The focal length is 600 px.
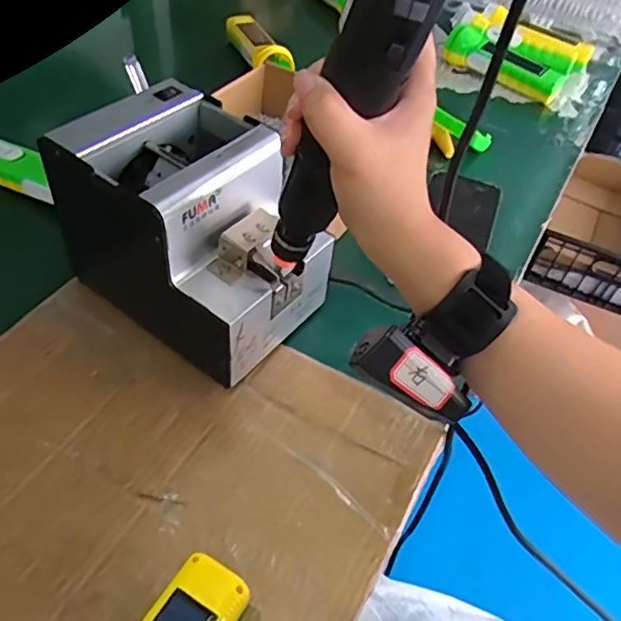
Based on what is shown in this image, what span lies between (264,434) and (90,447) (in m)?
0.12

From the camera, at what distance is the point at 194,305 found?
41.6 cm

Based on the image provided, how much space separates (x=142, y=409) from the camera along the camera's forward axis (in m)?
0.45

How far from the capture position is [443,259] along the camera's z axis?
1.073 feet

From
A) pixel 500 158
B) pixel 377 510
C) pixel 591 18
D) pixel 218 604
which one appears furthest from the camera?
pixel 591 18

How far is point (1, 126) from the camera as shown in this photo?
102.0 centimetres

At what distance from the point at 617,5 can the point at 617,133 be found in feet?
1.65

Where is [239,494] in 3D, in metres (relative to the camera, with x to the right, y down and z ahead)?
(-0.048, 0.125, 0.408)

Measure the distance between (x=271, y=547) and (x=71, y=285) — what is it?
0.28 metres

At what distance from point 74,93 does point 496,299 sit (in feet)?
3.09

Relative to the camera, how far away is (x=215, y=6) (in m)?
1.11

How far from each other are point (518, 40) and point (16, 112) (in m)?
0.81

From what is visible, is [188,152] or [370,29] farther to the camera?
[188,152]

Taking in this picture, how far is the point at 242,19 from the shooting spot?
2.814ft

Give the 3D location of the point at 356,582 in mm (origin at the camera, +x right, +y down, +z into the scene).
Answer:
(29, 170, 376)

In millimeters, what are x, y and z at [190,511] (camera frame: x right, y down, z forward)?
(-79, 133, 397)

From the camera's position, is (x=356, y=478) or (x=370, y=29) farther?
(x=356, y=478)

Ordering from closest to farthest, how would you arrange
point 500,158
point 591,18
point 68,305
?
point 68,305, point 500,158, point 591,18

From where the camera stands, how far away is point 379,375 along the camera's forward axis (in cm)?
33.8

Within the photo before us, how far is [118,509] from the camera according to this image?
1.289ft

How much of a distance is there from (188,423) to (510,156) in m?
0.50

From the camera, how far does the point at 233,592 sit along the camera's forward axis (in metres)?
0.34

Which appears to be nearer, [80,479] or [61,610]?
[61,610]
